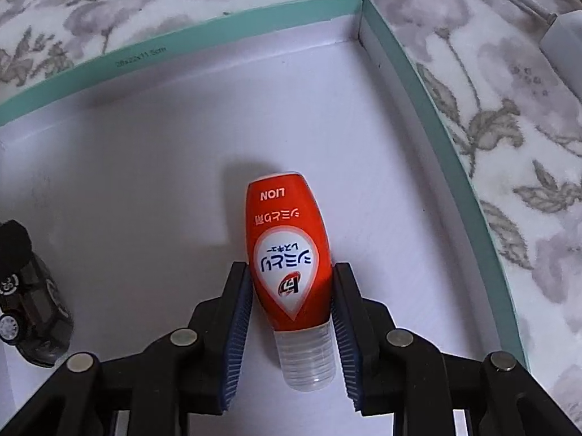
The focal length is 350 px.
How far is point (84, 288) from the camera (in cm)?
13.2
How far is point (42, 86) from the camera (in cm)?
14.4
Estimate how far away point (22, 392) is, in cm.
11.1
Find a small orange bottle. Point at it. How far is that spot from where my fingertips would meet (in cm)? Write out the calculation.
Where the fingertips would meet: at (289, 276), depth ≈ 12.9 cm
Small orange bottle: at (287, 245), depth ≈ 10.8 cm
Forward = object depth - fingertip depth = 10.8 - 12.9 = -2.1 cm
Right of the fingertips ≈ -0.1 cm
Down from the fingertips ≈ -1.6 cm
Straight-line distance = √(forward² + right² + down²) = √((-2.1)² + (-0.1)² + (-1.6)²) = 2.6 cm
